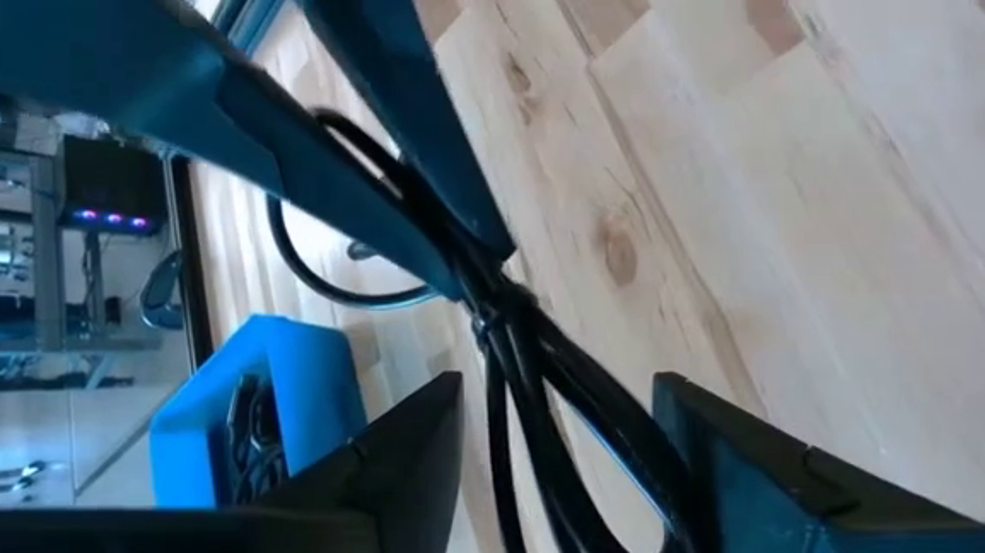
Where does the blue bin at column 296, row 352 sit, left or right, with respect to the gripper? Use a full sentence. Horizontally, the blue bin at column 296, row 352 is offset from the gripper to the left.
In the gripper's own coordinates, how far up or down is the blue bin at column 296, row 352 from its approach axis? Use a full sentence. The gripper's vertical error to the blue bin at column 296, row 352, expressed in its own frame, is 4.0 inches down.
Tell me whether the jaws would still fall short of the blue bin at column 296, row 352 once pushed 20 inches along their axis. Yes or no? No.
